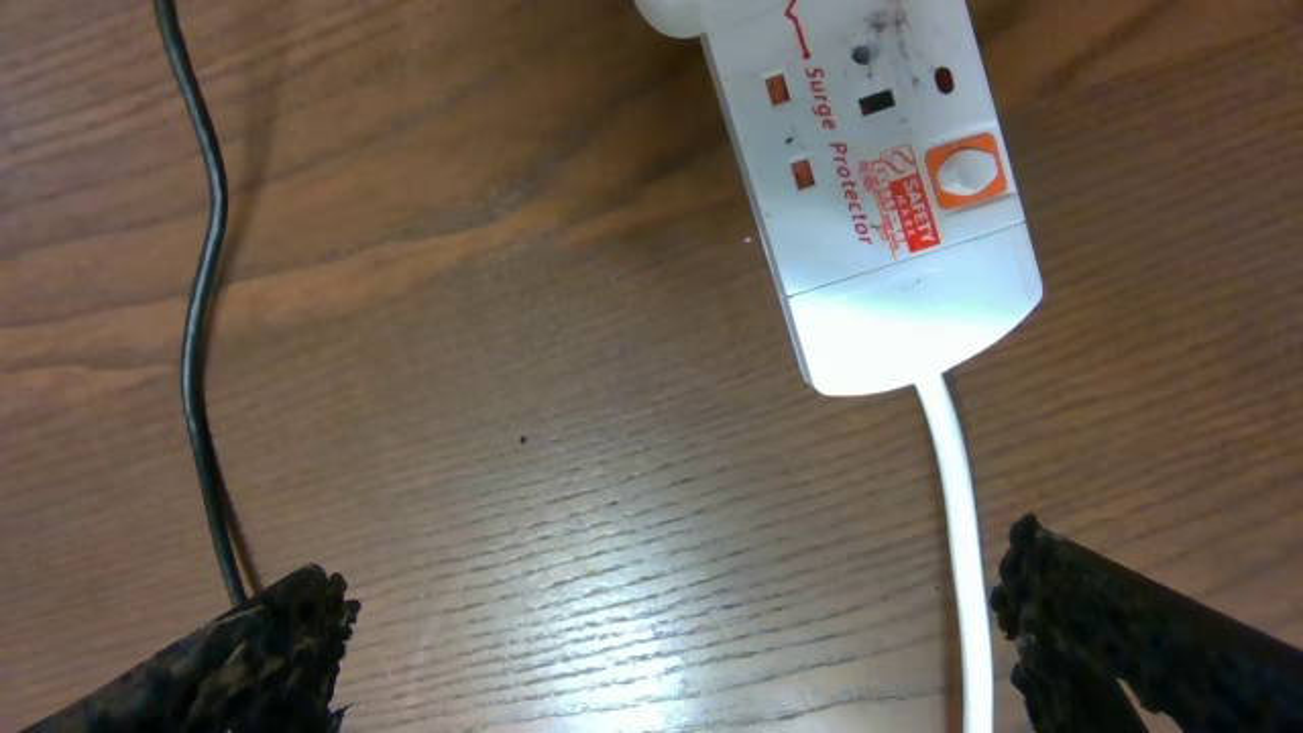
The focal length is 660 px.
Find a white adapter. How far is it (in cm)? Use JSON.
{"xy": [852, 88], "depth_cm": 16.5}
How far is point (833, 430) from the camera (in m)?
0.199
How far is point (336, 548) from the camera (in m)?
0.220
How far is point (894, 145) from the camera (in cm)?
16.5
